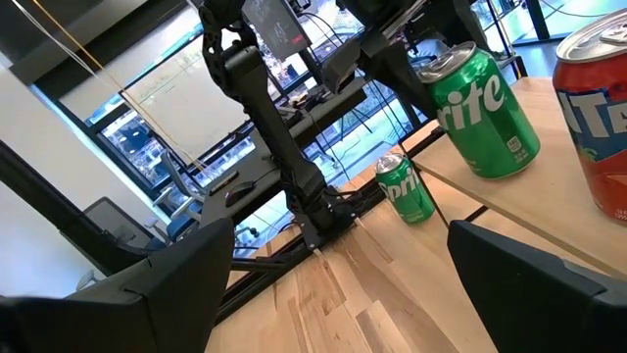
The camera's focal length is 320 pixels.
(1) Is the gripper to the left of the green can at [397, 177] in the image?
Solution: yep
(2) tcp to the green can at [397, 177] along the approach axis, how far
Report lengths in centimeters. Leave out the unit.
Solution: 38.3
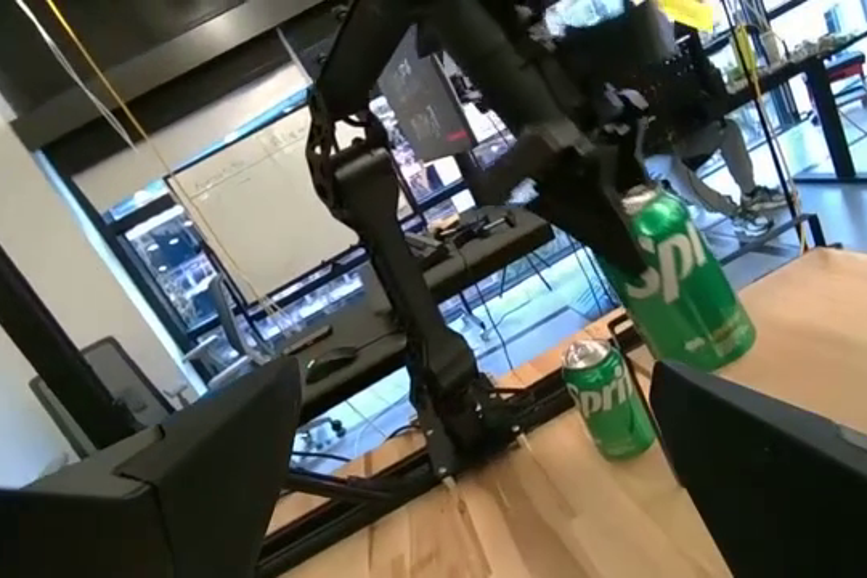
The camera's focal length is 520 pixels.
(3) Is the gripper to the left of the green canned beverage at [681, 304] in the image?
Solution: yep
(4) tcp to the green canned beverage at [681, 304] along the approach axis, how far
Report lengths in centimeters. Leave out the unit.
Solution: 20.1
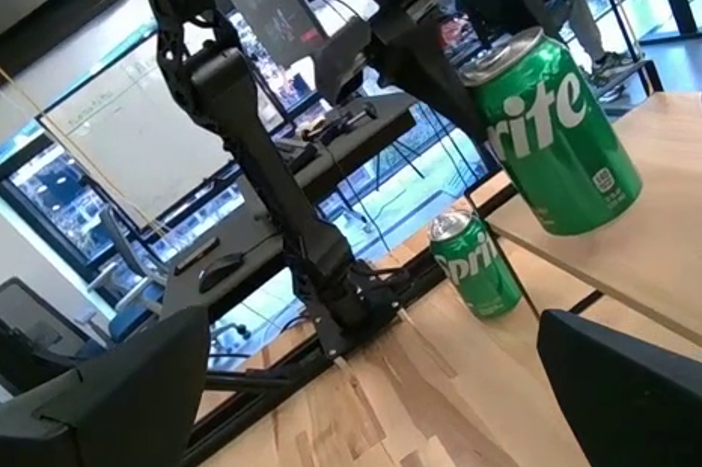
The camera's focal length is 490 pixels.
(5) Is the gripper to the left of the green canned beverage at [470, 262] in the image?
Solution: yep
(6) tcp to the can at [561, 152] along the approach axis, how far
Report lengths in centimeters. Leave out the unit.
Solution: 19.1
